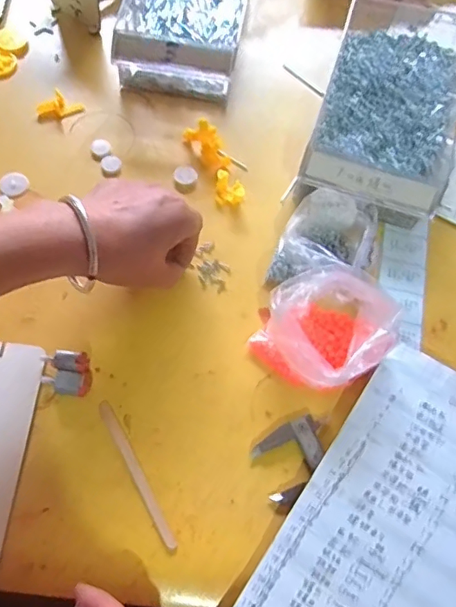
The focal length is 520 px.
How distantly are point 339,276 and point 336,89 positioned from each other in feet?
0.735

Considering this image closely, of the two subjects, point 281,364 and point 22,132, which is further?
point 22,132

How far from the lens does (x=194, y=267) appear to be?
469 mm

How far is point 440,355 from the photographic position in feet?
1.509

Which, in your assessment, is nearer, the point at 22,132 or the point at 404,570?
the point at 404,570

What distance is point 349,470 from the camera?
38.4 centimetres

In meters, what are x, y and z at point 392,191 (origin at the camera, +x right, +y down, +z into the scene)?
(0.136, -0.092, 0.463)

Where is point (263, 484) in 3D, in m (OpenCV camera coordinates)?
(0.027, 0.138, 0.386)

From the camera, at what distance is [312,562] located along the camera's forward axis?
354 mm

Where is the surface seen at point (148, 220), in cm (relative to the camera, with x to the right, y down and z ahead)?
(-5.7, -5.8, 37.2)

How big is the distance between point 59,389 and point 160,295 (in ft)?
0.397

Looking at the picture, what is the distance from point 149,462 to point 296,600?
5.51 inches

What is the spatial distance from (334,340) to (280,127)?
0.253 metres

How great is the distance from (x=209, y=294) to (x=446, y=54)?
1.167 feet

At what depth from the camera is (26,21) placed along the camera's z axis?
0.598 m

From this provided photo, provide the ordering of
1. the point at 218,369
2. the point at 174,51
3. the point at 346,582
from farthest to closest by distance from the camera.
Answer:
the point at 174,51 → the point at 218,369 → the point at 346,582

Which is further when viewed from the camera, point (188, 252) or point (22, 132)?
point (22, 132)

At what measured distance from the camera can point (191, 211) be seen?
0.396 m

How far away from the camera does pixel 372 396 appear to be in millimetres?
411

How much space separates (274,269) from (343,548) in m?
0.235

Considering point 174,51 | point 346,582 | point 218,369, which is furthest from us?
point 174,51

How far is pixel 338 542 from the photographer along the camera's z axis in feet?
1.184

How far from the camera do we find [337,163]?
47.1cm
